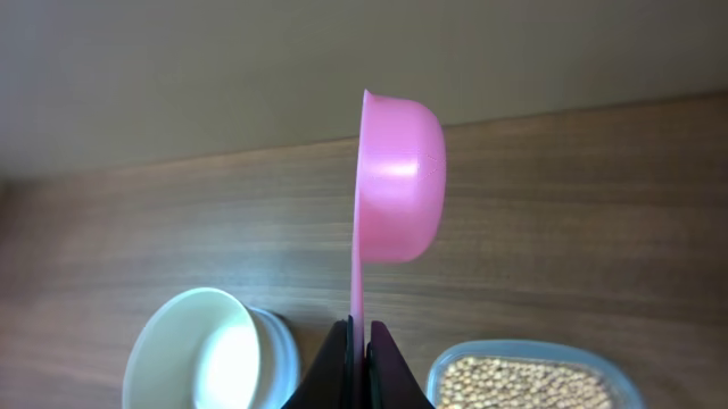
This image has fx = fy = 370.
Seen from the camera, of pixel 321,217 and pixel 697,325 the further one is pixel 321,217.
In camera coordinates, pixel 296,18 has a depth of 37 cm.
Pixel 476,353 has a depth from the camera of 32 cm.
The camera is separated from pixel 456,224 by 45 cm.
The depth of pixel 428,295 is 43 cm.
In camera coordinates, pixel 519,126 has a depth of 48 cm.
